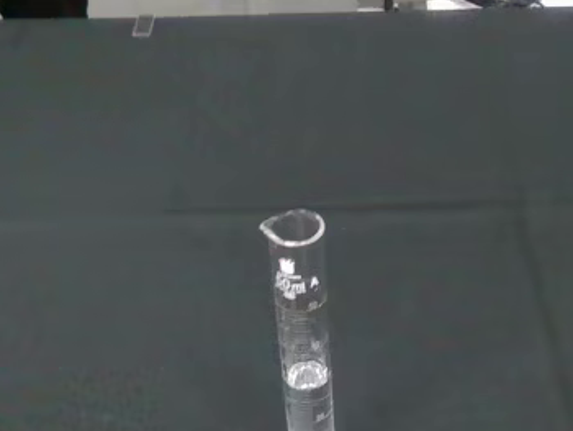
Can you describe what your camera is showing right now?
A clear glass measuring cylinder with a pouring lip stands in front of a plain dark grey surface. It holds some clear liquid, and its lower end is cut off by the bottom of the view. A few light and dark background items show along the top edge.
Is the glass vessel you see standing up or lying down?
Standing upright
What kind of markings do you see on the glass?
It has white printed lettering near the top and graduation lines down its side.
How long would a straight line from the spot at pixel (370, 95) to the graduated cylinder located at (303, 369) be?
0.458 m
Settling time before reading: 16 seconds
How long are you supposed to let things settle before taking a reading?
I should let things settle for 16 seconds.
